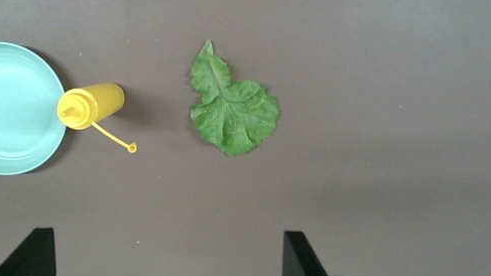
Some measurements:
Operator: If the leaf stays put, which way does the yellow squeeze bottle go to reach it, right or left?
Robot: right
Operator: Looking at this image, if the gripper moves 200 mm forward, will the fingertips travel beyond the leaf?
Robot: no
